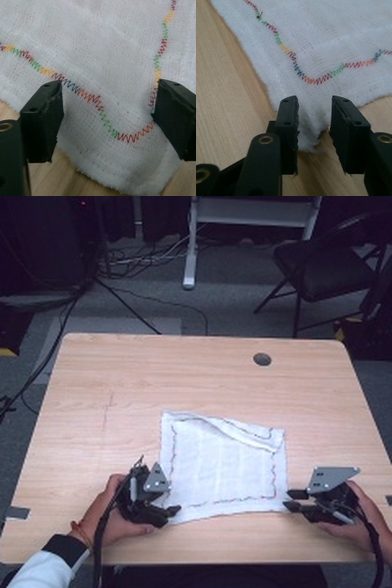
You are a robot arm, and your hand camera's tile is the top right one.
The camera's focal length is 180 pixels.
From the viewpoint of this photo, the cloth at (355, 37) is 5.6 inches away.
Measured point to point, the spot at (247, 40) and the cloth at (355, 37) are 3.4 inches apart.
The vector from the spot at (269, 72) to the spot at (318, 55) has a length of 1.5 inches.
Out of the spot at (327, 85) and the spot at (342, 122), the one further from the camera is the spot at (327, 85).
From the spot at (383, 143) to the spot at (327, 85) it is 2.7 inches.
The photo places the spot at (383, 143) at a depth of 2.5 inches.
